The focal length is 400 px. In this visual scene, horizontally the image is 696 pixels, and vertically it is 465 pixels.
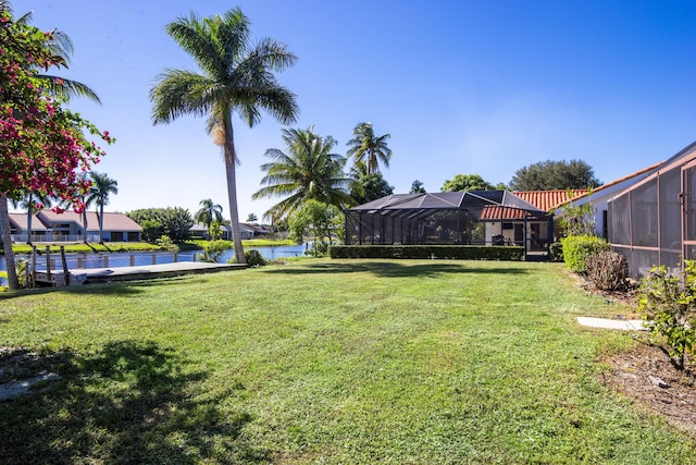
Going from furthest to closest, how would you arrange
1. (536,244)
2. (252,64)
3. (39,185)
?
(536,244) → (252,64) → (39,185)

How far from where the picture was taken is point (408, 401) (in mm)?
3113

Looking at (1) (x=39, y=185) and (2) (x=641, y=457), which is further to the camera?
(1) (x=39, y=185)

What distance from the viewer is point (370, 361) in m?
3.99

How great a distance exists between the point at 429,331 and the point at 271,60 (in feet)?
46.4

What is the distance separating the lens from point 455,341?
15.2ft

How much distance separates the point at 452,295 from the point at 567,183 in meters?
32.9

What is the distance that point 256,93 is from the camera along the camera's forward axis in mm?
16219

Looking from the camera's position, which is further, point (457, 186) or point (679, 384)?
point (457, 186)

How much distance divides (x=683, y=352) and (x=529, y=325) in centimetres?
191

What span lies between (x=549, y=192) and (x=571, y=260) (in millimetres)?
16539

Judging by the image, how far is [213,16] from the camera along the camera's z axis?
15805 millimetres

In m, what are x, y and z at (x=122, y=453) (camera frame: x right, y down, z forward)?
(-1.36, 1.33, 2.41)

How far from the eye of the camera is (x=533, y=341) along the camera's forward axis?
15.1 feet

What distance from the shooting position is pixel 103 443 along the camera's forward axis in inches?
98.8

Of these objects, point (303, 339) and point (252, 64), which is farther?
point (252, 64)

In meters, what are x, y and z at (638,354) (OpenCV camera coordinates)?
(3.00, 1.26, 4.14)

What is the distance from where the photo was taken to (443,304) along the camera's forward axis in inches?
272

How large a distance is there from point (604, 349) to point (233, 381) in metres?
3.84

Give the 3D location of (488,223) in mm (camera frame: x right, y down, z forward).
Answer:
(8673, -536, 24688)

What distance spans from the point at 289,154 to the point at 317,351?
25704 millimetres

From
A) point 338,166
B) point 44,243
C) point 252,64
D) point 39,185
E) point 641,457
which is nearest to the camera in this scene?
point 641,457

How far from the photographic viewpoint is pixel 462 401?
10.2ft
